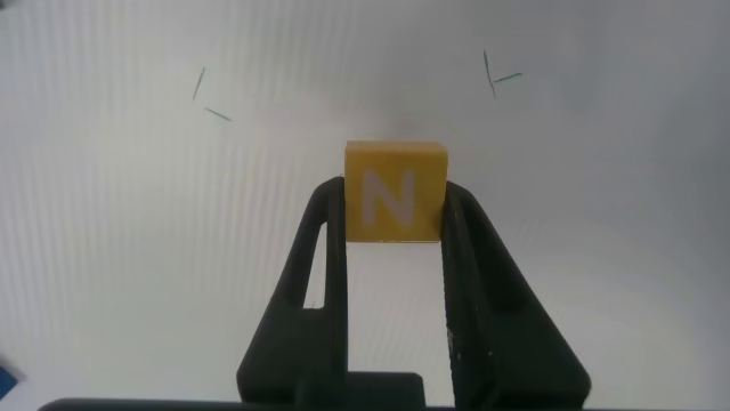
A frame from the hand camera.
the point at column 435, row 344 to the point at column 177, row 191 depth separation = 0.040 m
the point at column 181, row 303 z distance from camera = 0.176 m
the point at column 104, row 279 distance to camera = 0.169 m
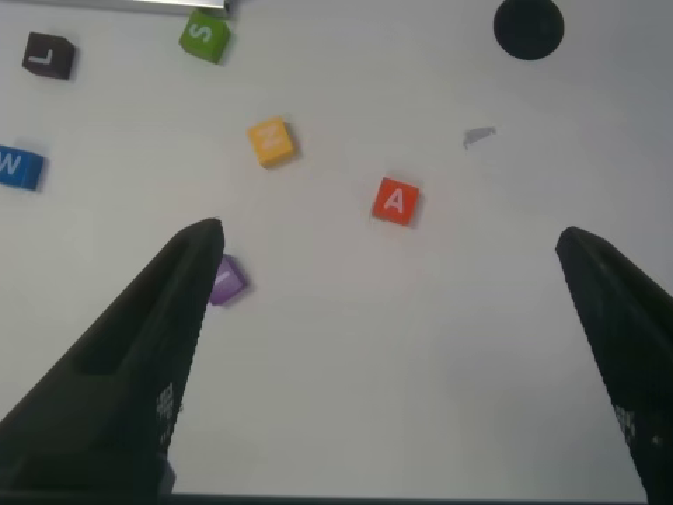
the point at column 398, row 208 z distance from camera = 0.349 m
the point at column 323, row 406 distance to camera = 0.352 m
